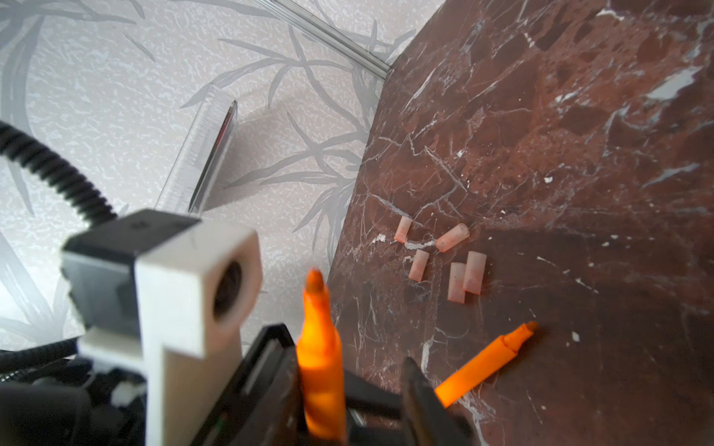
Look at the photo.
Prompt: Nearer to camera: the cap at (452, 238), or pixel (313, 234)?
Response: The cap at (452, 238)

Prompt: Q: distance between the cap at (452, 238) and pixel (568, 236), in cm? No need to be exact.
Response: Around 10 cm

Prompt: Give me the range from the camera to pixel (509, 301). (in cm) No need to be exact.
Response: Around 21 cm

Prompt: Is pixel (458, 430) nearer the camera than pixel (625, 146), or is it the reverse?
Response: Pixel (458, 430)

Prompt: Pixel (127, 102) or pixel (568, 236), farther from camera?
Response: Pixel (127, 102)

